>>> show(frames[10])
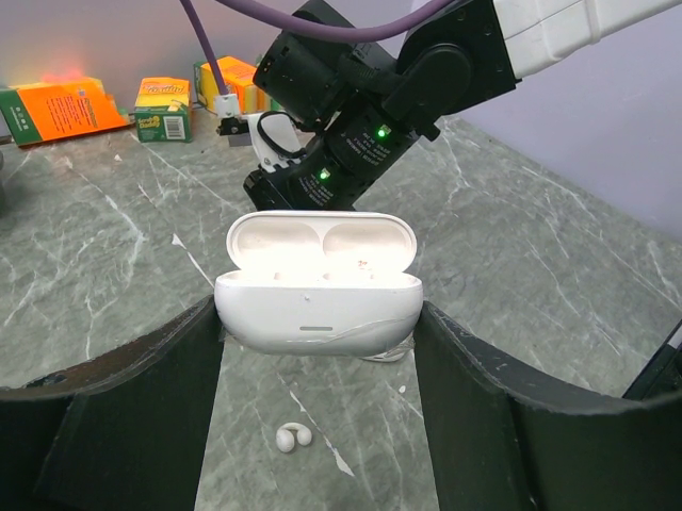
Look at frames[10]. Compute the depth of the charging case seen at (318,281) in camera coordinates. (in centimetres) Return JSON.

{"estimate_cm": 12.9}

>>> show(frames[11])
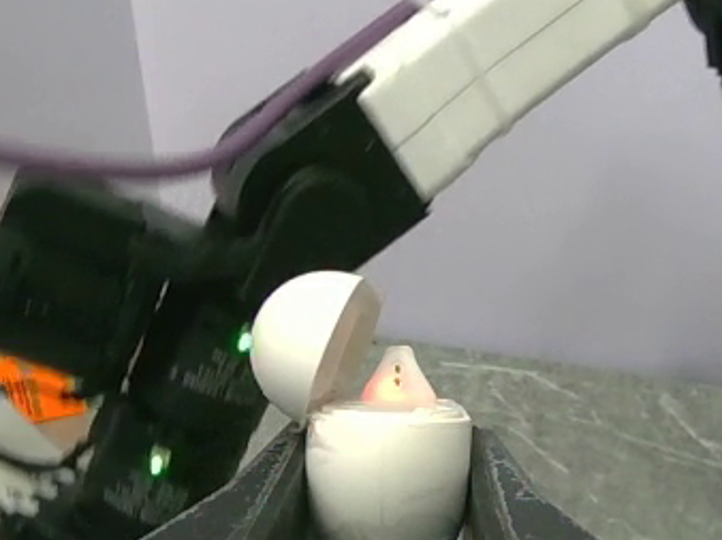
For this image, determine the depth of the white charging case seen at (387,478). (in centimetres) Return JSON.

{"estimate_cm": 10.9}

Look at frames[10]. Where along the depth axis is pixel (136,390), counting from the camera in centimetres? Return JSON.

{"estimate_cm": 8.1}

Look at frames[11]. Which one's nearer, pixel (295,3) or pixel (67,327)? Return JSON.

{"estimate": "pixel (67,327)"}

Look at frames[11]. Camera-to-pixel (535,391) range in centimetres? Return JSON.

{"estimate_cm": 78.3}

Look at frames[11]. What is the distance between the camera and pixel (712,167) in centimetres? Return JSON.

{"estimate_cm": 75.2}

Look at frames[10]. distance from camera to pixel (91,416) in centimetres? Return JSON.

{"estimate_cm": 6.6}

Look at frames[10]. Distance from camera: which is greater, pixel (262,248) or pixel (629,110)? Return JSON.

{"estimate": "pixel (629,110)"}

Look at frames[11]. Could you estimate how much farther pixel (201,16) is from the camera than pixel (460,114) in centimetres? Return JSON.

{"estimate_cm": 63.5}

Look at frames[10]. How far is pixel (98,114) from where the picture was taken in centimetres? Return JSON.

{"estimate_cm": 58.9}

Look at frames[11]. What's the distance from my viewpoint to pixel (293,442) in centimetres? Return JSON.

{"estimate_cm": 13.0}

